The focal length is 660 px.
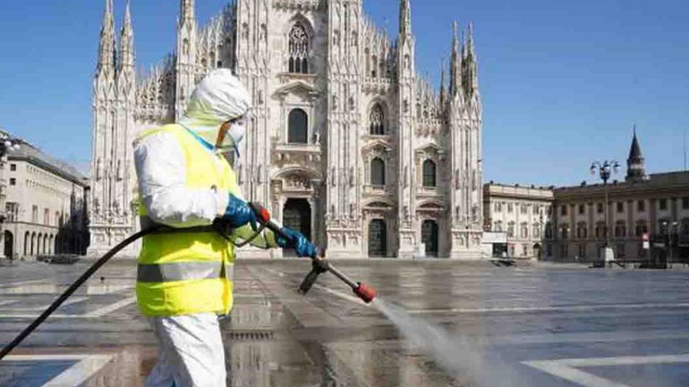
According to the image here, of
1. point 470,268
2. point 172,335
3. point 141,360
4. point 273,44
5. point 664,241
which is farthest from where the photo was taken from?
point 664,241

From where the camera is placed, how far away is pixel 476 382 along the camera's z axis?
18.0 ft

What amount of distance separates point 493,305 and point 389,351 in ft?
20.4

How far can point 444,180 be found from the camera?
48530mm

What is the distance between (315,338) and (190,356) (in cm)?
517

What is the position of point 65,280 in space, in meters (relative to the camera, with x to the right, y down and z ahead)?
(-8.80, 2.75, 20.71)

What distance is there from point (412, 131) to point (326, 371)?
138 feet

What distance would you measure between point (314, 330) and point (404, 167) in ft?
125

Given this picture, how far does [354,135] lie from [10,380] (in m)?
40.7

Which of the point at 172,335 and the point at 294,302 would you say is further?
the point at 294,302

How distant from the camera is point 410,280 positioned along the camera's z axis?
73.0 feet

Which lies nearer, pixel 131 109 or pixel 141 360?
pixel 141 360

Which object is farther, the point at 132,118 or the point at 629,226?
the point at 629,226

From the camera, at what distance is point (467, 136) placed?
158 ft

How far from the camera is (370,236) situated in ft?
155

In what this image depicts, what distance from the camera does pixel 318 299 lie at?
1353 centimetres

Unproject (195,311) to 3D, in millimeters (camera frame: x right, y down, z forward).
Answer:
(-678, 536, 2979)

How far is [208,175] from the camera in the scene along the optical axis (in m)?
3.17

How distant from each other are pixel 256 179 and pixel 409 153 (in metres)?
11.0

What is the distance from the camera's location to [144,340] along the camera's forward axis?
25.5ft

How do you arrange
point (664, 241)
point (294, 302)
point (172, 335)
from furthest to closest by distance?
point (664, 241) → point (294, 302) → point (172, 335)

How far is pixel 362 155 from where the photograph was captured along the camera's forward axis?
46.9m

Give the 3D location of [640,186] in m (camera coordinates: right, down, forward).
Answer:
(34.05, -0.75, 75.50)
